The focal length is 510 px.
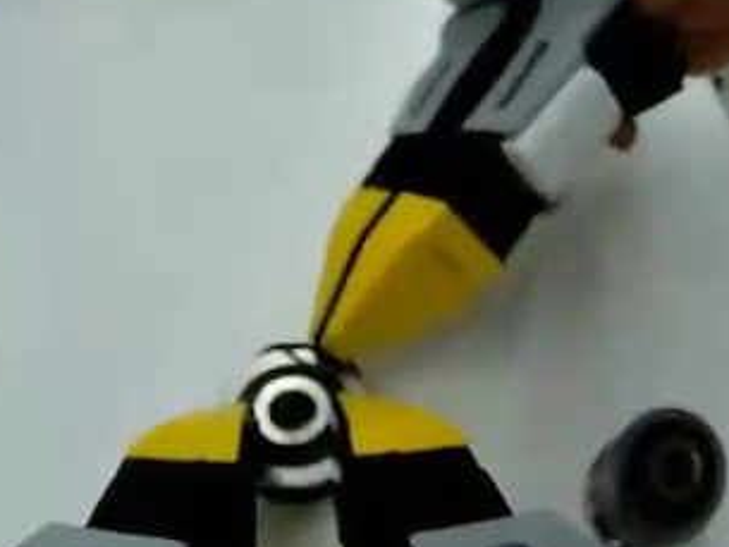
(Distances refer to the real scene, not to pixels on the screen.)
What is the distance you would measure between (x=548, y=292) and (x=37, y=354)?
18.4 cm

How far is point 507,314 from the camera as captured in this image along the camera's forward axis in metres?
0.17

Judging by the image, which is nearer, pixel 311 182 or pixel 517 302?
pixel 517 302

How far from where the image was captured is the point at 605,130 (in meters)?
0.11

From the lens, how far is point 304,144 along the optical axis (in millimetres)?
228

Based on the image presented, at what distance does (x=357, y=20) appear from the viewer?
1.028 feet

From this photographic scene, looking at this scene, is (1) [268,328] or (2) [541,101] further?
(1) [268,328]

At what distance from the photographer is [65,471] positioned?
5.09 inches

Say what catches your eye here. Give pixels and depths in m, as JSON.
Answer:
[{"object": "wheel", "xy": [295, 412], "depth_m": 0.134}]

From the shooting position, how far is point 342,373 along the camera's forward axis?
143mm

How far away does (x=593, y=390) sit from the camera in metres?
0.15

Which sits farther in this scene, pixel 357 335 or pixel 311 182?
pixel 311 182

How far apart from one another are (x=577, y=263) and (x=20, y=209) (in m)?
0.24

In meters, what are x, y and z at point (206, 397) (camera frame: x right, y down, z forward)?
(-0.047, 0.040, 0.149)

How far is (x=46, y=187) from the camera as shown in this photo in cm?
20.8

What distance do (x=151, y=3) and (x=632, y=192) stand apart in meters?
0.38

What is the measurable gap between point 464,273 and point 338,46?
219 millimetres

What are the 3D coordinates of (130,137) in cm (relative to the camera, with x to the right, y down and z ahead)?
(-11.9, -6.7, 23.2)
